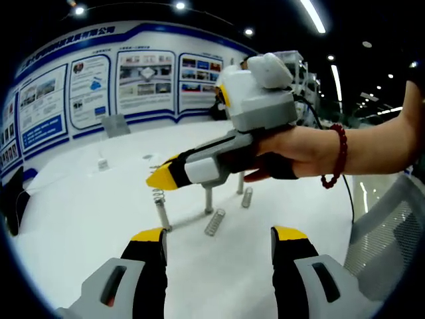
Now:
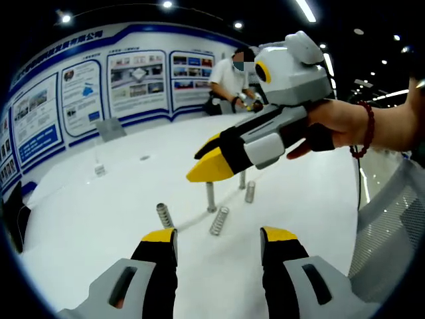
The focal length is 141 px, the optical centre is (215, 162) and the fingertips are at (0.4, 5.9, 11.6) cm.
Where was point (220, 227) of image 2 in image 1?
[215, 228]
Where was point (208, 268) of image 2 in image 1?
[202, 266]
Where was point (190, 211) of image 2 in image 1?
[188, 210]
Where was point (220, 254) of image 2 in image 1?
[216, 253]
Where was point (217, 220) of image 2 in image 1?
[213, 221]
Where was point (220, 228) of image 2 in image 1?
[215, 229]
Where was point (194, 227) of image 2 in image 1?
[189, 227]
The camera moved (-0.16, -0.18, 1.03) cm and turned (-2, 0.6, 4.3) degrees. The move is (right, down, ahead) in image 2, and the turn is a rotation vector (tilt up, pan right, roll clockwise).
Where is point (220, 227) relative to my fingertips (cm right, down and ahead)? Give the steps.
In image 1: (215, 228)
Lens distortion: small
Corrected for the turn = (215, 228) rotated by (2, -0.6, -4.3) degrees = (218, 222)
Shift in y = 222 - 227 = -5 px, too small to triangulate
Estimated depth: about 19.4 cm
Right of the camera: about 0.7 cm
Down from the camera: about 9.7 cm
From the fingertips = (right, down, depth) - fingertips = (0.7, 9.7, 19.4) - (0.4, 5.9, 11.6) = (0.3, 3.8, 7.8) cm
Would the fingertips close on that exact spot? no
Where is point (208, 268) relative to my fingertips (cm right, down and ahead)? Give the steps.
In image 1: (202, 266)
Lens distortion: too large to triangulate
Estimated depth: about 14.0 cm
Right of the camera: about -0.9 cm
Down from the camera: about 13.2 cm
From the fingertips = (right, down, depth) - fingertips = (-0.9, 13.2, 14.0) - (0.4, 5.9, 11.6) = (-1.3, 7.3, 2.4) cm
Would the fingertips close on that exact spot? no
